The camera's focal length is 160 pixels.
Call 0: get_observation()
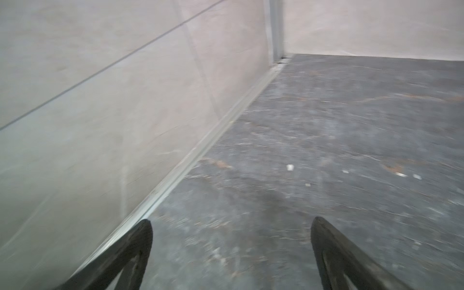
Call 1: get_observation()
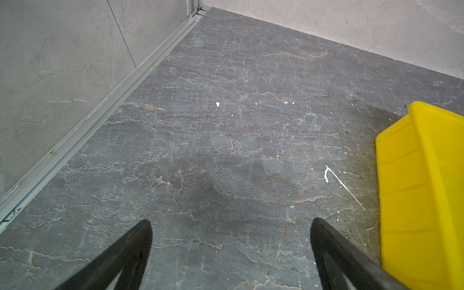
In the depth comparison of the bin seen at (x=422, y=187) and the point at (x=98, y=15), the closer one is the bin seen at (x=422, y=187).
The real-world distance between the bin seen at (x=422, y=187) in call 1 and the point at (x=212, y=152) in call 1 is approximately twenty-four centimetres.
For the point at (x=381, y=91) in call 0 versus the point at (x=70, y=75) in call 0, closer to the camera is the point at (x=70, y=75) in call 0.
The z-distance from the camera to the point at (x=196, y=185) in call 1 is twenty-two centimetres.
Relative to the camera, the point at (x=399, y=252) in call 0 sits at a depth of sixteen centimetres.
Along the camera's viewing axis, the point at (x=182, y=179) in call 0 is twenty-nine centimetres out.
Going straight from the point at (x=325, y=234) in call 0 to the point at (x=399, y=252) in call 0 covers fifteen centimetres.
